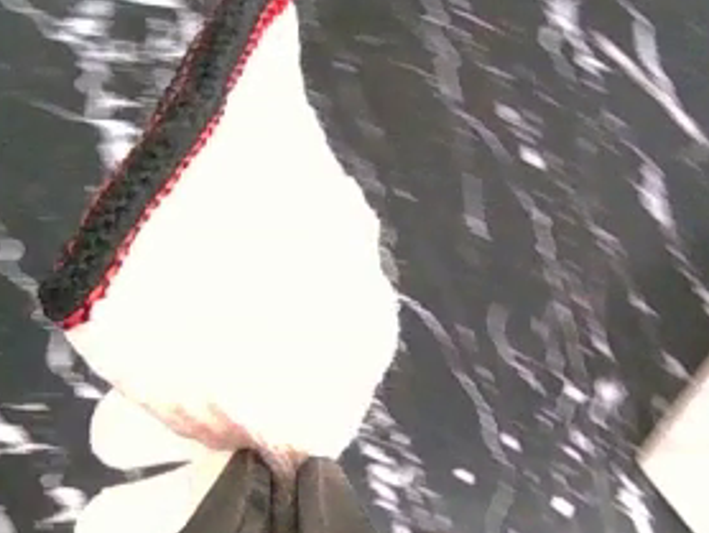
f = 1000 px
The depth at the spot at 661,8 is 514 millimeters.
The estimated distance from the spot at 202,126 to the spot at 501,228 is 321 millimeters.
Of the spot at 202,126 and the spot at 39,85, the more remote from the camera is the spot at 39,85.
The extra depth of the spot at 656,470 over the spot at 195,332 is 303 millimeters.
Measured in 3D, the distance from the spot at 195,332 to the spot at 661,8 is 441 millimeters.
